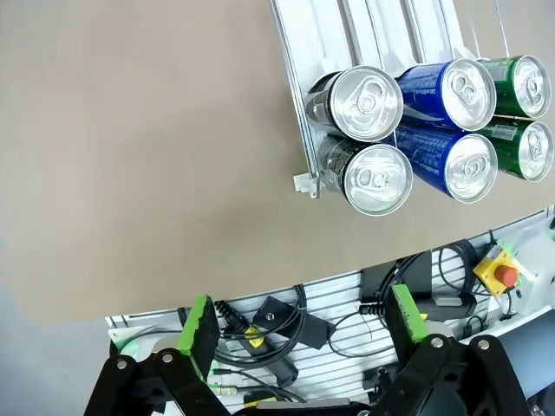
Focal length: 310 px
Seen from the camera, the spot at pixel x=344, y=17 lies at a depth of 27.6 cm.
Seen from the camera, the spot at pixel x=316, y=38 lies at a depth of 28.2 cm.
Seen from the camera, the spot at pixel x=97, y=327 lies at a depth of 150.4 cm.
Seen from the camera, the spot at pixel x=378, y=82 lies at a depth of 19.0 cm.
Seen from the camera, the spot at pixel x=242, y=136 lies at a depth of 31.8 cm.
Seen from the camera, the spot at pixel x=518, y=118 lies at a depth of 20.7 cm.
